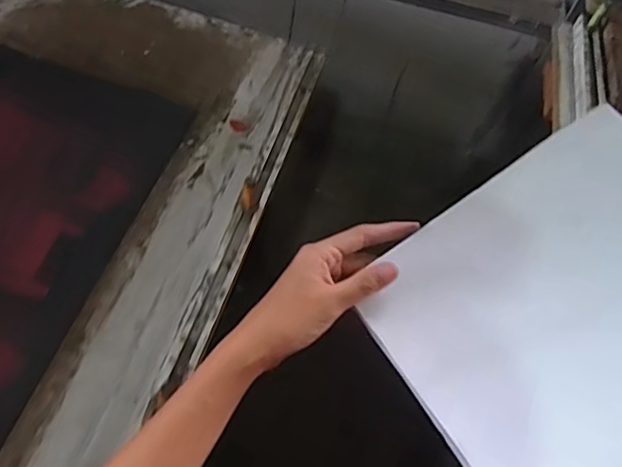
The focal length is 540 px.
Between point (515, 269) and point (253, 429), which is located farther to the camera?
point (253, 429)

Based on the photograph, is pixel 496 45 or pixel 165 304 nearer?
pixel 165 304

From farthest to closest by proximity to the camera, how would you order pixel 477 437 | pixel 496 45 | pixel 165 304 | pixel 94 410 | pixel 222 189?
pixel 496 45, pixel 222 189, pixel 165 304, pixel 94 410, pixel 477 437

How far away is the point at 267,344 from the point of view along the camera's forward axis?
36.6cm

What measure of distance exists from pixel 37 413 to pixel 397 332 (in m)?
0.348

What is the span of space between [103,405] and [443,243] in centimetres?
35.1

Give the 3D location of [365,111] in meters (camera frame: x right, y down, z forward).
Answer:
(0.145, -0.327, 1.404)

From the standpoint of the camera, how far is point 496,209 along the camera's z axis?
40.8 centimetres

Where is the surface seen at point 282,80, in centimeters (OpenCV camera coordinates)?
(-4.1, -21.8, 74.7)

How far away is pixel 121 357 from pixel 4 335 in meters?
0.111

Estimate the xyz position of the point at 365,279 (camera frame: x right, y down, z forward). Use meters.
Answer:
(0.037, 0.028, 0.377)

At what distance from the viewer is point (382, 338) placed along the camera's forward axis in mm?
382

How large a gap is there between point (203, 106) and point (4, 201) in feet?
0.853

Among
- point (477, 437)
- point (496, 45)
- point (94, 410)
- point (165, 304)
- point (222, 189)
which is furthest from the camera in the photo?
point (496, 45)

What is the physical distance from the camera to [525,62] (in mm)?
1191

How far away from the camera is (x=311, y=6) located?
1201 mm

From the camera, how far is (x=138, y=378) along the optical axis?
0.554 m

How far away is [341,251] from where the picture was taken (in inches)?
15.51

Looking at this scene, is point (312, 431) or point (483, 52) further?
point (483, 52)

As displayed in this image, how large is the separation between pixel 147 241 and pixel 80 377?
0.149 metres

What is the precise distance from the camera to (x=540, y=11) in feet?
3.674

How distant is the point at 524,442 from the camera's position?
0.364 metres

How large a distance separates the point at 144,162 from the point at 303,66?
0.259m
